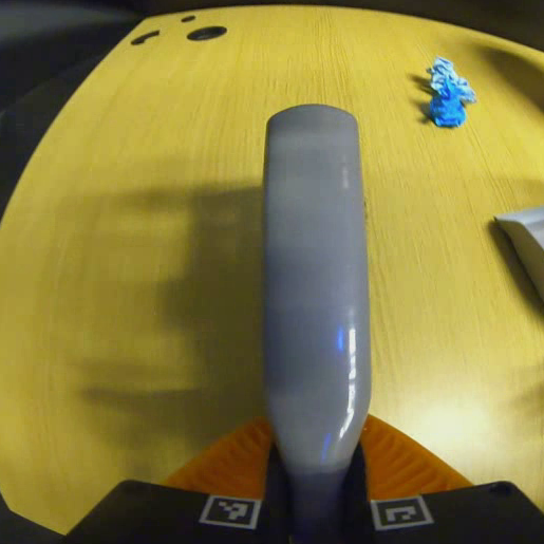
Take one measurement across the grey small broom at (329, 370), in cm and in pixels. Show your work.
Actual size ≈ 3.2 cm
Edges: (264, 370), (370, 370)
Size in the image = 370 − 264 = 106 px
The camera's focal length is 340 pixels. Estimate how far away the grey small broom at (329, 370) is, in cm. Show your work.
Depth = focal length × actual size ÷ size in the image = 340 × 3.2 ÷ 106 = 10.3 cm
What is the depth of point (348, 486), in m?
0.08
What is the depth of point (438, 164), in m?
0.26
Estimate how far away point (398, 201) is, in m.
0.23
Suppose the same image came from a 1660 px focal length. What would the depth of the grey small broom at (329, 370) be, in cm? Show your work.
Depth = focal length × actual size ÷ size in the image = 1660 × 3.2 ÷ 106 = 50.1 cm
